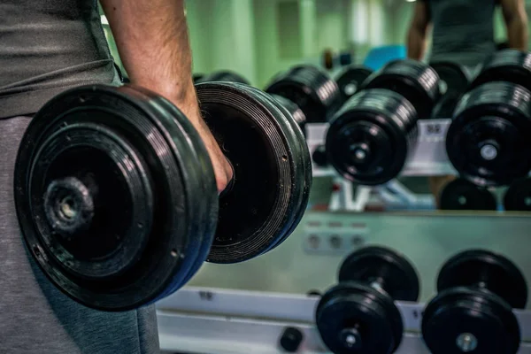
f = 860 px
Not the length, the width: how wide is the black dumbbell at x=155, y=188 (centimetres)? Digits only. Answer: 22.4
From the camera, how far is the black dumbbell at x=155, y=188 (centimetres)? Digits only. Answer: 92.1
